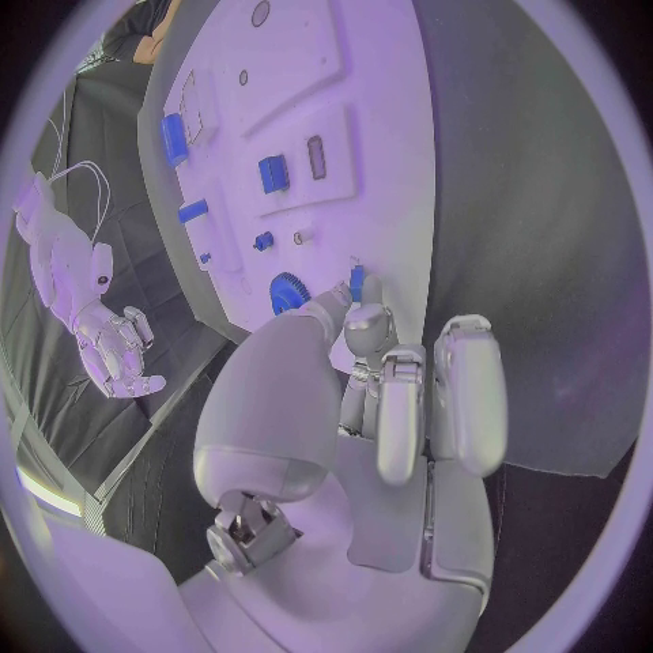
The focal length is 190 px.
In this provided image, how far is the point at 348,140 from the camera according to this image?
90 millimetres

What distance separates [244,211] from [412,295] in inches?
7.31

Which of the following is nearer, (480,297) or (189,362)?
(480,297)

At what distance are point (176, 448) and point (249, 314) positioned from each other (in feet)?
2.770

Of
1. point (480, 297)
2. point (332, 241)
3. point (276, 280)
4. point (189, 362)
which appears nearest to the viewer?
point (480, 297)

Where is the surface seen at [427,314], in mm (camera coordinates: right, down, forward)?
(75, -9, 129)

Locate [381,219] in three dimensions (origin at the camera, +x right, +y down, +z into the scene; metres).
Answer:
(0.035, -0.059, 0.112)

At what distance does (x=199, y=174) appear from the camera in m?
0.186

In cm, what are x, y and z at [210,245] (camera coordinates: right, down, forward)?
(-18.2, -10.3, 23.4)

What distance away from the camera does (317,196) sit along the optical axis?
12.1 centimetres

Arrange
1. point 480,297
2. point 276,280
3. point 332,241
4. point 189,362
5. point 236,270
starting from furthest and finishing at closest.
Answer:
point 189,362
point 236,270
point 276,280
point 332,241
point 480,297

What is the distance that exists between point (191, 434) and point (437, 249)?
1.043 m

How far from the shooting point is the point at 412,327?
0.136 m

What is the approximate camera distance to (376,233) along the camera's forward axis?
0.389ft

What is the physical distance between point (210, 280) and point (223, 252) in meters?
0.158

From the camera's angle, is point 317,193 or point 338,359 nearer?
point 317,193

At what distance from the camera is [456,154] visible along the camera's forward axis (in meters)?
0.071

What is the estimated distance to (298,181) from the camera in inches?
4.79

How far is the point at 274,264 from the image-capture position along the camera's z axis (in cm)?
19.6

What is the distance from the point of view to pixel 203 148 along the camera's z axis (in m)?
0.159

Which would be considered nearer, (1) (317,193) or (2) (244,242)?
(1) (317,193)

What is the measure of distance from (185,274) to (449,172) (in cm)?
61.4

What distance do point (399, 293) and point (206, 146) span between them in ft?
0.865
